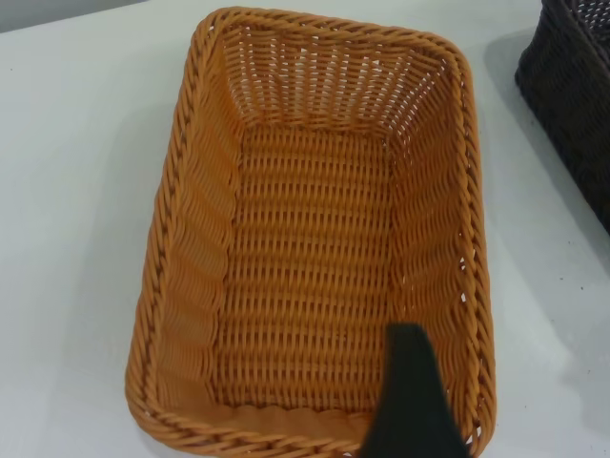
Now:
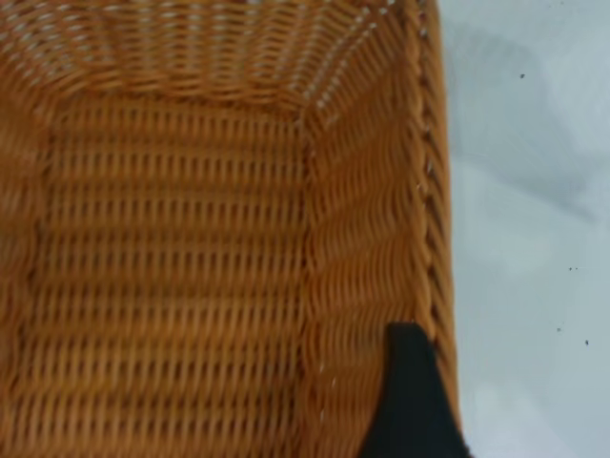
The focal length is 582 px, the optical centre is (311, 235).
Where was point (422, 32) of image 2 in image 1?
[462, 84]
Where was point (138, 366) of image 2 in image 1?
[294, 276]
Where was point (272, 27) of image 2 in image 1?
[372, 85]
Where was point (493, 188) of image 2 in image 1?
[512, 189]
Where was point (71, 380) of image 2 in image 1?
[257, 281]
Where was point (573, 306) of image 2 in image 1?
[569, 265]
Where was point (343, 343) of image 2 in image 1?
[418, 261]
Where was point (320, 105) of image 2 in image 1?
[399, 133]
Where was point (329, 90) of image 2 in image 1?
[405, 123]
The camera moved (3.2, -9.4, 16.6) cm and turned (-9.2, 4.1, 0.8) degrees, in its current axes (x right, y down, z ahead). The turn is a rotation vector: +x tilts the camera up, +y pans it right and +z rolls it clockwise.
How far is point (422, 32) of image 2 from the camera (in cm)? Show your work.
Same point in image 1: (462, 84)
Lens distortion: small
Corrected for the turn = (462, 84) rotated by (9.2, -4.1, -0.8) degrees = (423, -20)
Shift in y = -20 - 32 = -52 px
Pixels from centre = -20 - 235 = -255 px
Depth = (focal length * move down - pixels from centre * move ahead) / shift = (582 * (-9.4) - (-255) * 16.6) / (-52) = (-5470.8 - (-4233)) / (-52) = -1237.8 / (-52) = 23.8 cm
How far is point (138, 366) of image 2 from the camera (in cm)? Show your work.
Same point in image 1: (294, 276)
Lens distortion: small
Corrected for the turn = (294, 276) rotated by (9.2, -4.1, -0.8) degrees = (252, 183)
Shift in y = 183 - 366 = -183 px
Pixels from centre = 183 - 235 = -52 px
Depth = (focal length * move down - pixels from centre * move ahead) / shift = (582 * (-9.4) - (-52) * 16.6) / (-183) = (-5470.8 - (-863.2)) / (-183) = -4607.6 / (-183) = 25.2 cm
